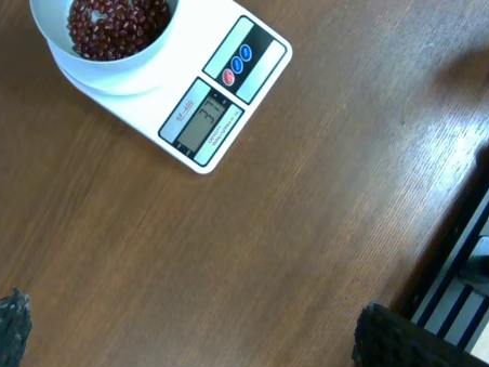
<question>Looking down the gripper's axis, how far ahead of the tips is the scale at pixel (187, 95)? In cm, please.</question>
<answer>Roughly 26.8 centimeters ahead of the tips.</answer>
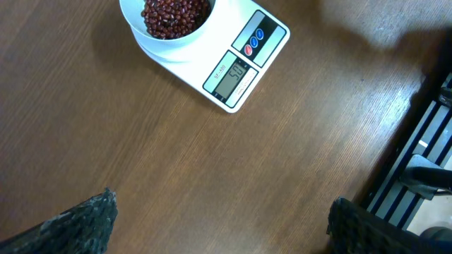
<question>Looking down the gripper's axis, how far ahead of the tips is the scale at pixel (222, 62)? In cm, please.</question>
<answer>Roughly 26.9 centimeters ahead of the tips.</answer>
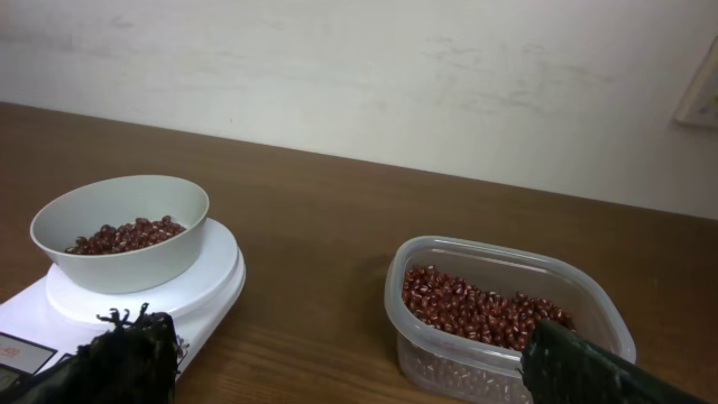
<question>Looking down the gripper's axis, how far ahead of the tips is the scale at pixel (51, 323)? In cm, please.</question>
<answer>Roughly 12.7 centimeters ahead of the tips.</answer>
